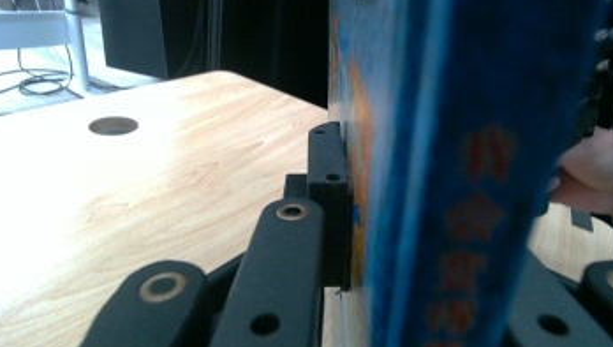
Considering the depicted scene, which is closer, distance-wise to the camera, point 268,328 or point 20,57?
point 268,328

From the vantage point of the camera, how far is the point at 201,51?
5.467 ft

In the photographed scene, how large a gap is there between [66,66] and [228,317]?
2.434 metres

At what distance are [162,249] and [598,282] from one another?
0.279 meters

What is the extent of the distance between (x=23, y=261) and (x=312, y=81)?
1392 mm

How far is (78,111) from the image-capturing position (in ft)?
1.485

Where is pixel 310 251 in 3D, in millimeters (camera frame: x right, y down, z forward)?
(1, 13, 67)

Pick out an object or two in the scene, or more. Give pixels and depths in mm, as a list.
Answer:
- book (451,125): 37 mm

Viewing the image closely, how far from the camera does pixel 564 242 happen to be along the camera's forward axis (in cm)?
35.5

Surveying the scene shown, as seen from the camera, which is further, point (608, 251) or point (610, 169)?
point (608, 251)

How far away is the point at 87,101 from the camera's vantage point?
1.571 feet

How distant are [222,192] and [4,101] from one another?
1.835 meters

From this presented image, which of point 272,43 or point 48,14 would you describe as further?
point 48,14

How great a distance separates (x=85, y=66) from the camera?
182.4 cm

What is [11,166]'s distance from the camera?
0.351m

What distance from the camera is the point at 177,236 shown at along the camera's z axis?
303mm

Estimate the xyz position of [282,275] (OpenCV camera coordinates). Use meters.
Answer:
(-0.004, 0.016, 0.062)

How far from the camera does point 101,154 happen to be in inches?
15.18
